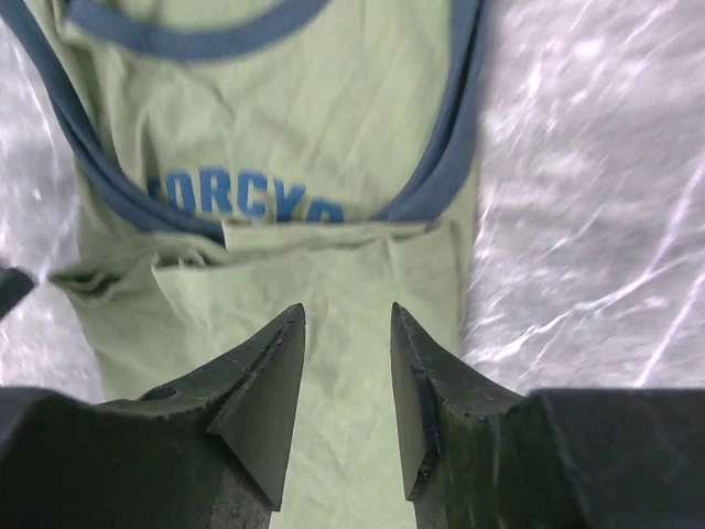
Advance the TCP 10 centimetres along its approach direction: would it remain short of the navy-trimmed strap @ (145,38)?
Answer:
Yes.
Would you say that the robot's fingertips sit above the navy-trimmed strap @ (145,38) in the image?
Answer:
No.
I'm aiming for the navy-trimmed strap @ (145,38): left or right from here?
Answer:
It's left for the navy-trimmed strap @ (145,38).
